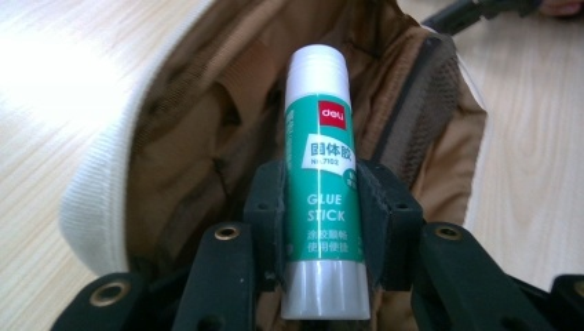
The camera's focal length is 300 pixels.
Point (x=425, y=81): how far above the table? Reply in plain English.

It's 43 millimeters up.

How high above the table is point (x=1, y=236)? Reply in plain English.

It's 0 millimeters up.

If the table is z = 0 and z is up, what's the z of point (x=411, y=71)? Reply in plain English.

Its height is 47 millimeters.

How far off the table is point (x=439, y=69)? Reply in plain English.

It's 42 millimeters up.

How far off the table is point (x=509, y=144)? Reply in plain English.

Its height is 0 millimeters.

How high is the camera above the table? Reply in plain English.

The camera is at 168 millimeters.

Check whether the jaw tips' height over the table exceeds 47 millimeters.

Yes.

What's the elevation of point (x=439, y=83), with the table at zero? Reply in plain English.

Its height is 37 millimeters.

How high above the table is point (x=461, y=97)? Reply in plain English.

Its height is 17 millimeters.

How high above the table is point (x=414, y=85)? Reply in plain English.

It's 45 millimeters up.

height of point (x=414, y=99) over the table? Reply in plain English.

Its height is 42 millimeters.

